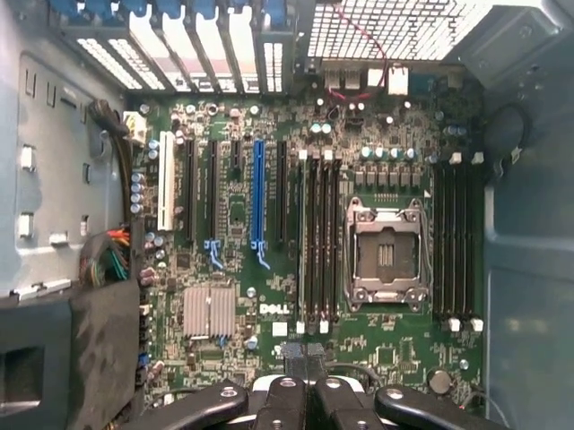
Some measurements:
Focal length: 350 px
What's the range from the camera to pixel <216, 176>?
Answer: Roughly 12.4 inches from the viewpoint.
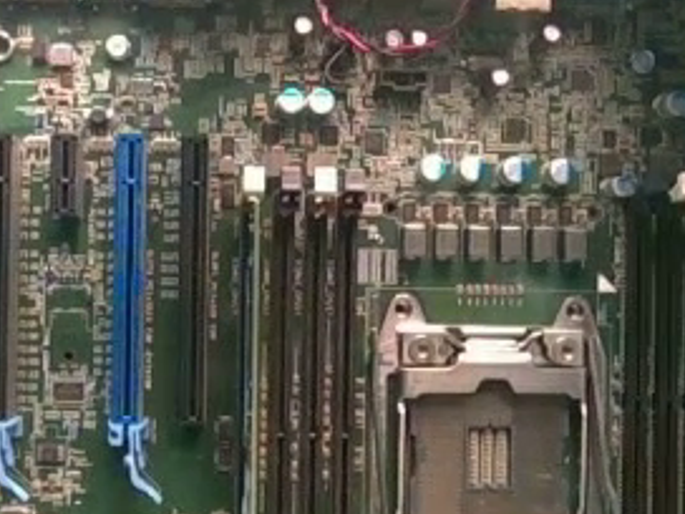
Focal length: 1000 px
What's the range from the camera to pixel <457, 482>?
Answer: Roughly 12.8 inches from the viewpoint.
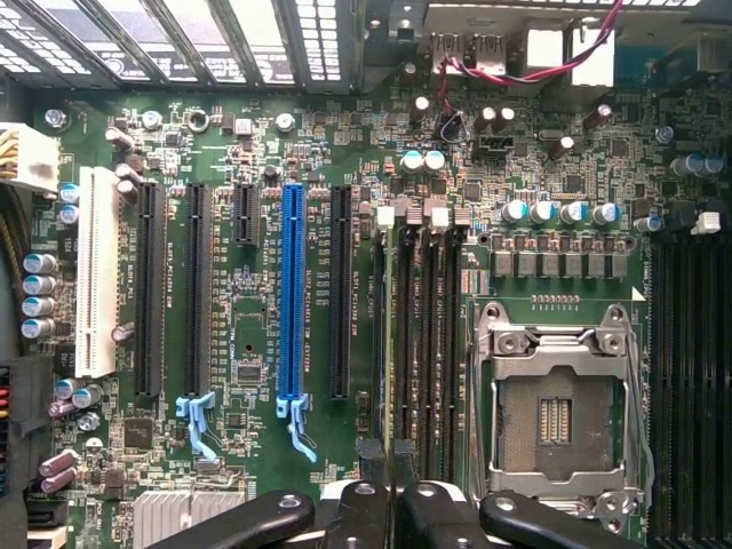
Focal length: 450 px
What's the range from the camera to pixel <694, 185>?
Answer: Roughly 8.0 inches from the viewpoint.
